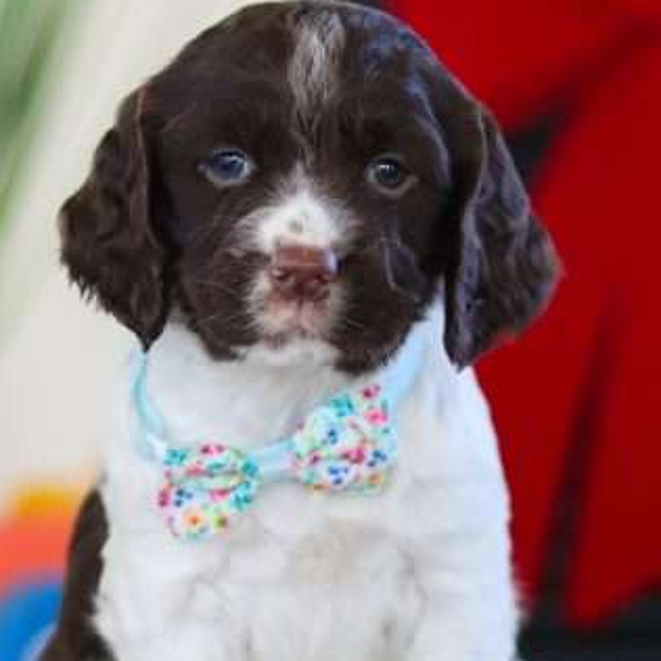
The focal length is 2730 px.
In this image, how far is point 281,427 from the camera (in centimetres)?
205

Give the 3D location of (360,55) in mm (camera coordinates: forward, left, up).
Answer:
(1961, -22, 198)

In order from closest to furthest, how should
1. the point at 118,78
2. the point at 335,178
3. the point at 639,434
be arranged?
the point at 335,178 < the point at 639,434 < the point at 118,78

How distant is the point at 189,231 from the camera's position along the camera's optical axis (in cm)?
201

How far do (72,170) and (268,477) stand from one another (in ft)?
11.9

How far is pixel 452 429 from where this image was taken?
2.05 metres

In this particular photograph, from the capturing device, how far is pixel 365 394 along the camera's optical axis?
6.69 feet

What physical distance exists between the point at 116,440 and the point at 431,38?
49.9 inches

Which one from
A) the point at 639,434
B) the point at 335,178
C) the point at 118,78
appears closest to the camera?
the point at 335,178

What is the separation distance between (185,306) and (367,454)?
0.18 metres

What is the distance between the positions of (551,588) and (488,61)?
0.63 meters

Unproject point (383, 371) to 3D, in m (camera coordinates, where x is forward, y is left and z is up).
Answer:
(2.04, -0.04, -0.03)

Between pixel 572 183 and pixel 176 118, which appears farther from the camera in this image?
pixel 572 183

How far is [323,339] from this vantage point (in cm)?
193

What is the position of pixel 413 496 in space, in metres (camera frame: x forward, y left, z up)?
(2.02, -0.06, -0.12)

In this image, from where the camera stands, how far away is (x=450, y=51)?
325 centimetres

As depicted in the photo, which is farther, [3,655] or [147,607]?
[3,655]

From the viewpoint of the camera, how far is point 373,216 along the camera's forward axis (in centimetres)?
195

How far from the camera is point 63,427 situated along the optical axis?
19.1ft

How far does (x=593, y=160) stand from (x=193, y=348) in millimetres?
1274

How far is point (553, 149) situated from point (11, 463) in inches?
110

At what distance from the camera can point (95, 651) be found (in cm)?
217

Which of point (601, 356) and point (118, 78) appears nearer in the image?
point (601, 356)
